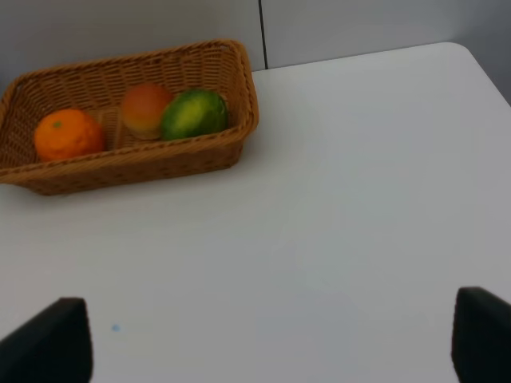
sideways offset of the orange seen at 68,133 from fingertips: 197 millimeters left.
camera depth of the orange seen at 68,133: 505 millimeters.
